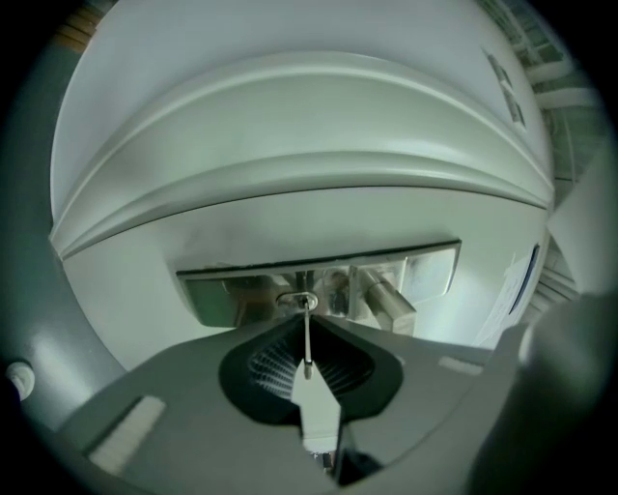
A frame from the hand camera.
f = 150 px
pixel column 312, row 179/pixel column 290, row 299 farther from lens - Pixel column 290, row 299.
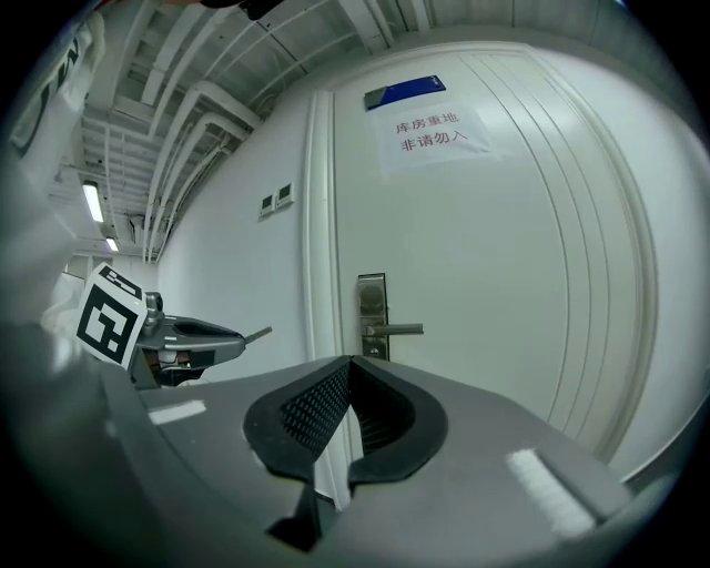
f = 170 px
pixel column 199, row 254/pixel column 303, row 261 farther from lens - Pixel column 199, row 254.
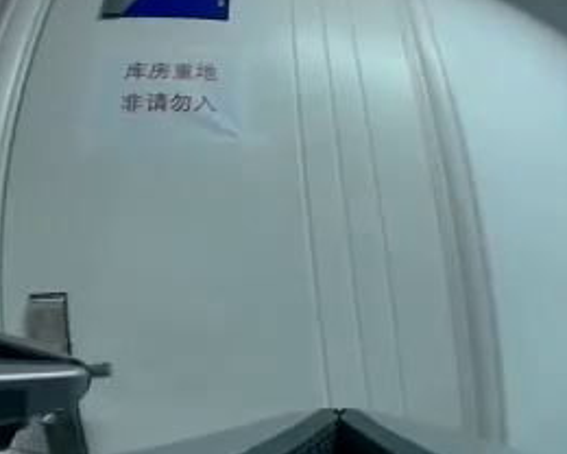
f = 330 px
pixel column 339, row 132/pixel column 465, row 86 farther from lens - Pixel column 465, row 86.
